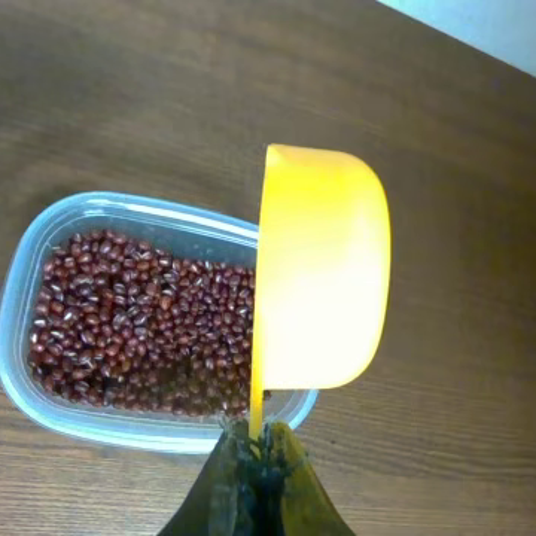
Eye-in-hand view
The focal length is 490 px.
- Estimate the vertical offset, in the end effector's frame, from the end-effector axis to the scoop at (322,267). A rough figure will do.
- 0.03 meters up
- Compute the depth of the scoop at (322,267) in camera coordinates. A rough figure will do.
- 0.10 meters
- Is the scoop at (322,267) leftwards compared to the claw? Answer yes or no.
- No
